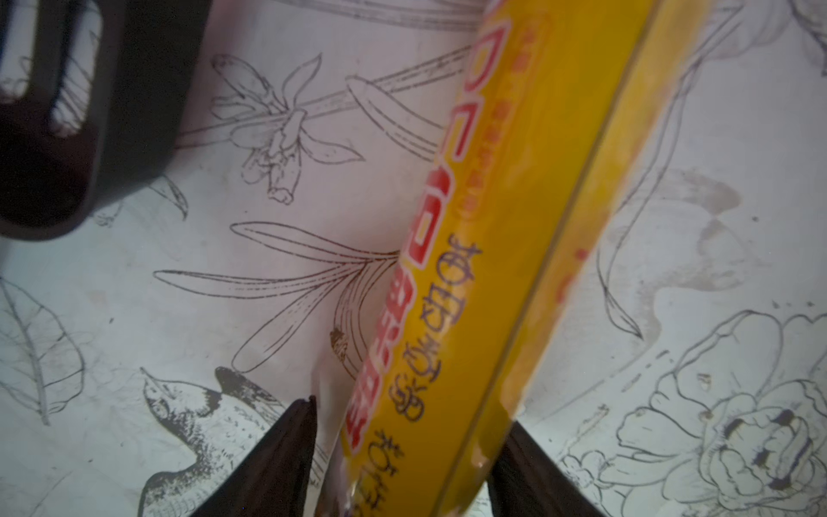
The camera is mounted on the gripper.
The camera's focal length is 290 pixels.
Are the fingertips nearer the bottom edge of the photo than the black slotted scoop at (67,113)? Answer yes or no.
Yes.
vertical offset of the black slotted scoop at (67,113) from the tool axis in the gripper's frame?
Up: 3.3in.
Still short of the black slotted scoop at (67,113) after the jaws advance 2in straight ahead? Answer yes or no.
No.
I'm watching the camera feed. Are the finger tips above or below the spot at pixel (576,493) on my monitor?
Above.
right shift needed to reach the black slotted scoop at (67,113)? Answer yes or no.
No.
